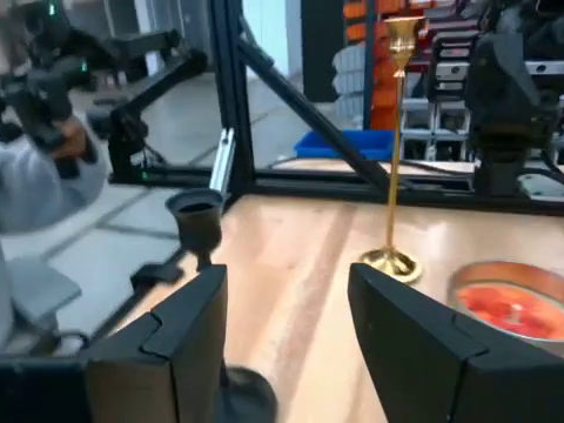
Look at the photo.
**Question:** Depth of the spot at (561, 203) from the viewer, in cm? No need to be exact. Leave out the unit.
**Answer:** 49

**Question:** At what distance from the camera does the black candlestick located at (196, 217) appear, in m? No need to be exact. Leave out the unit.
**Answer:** 0.20

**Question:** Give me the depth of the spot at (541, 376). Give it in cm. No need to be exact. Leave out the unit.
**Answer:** 5

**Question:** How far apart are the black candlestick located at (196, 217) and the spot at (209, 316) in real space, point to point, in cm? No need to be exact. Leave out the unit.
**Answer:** 12

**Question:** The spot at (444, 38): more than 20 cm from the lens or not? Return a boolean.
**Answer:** true

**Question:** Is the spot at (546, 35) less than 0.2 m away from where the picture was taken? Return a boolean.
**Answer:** false

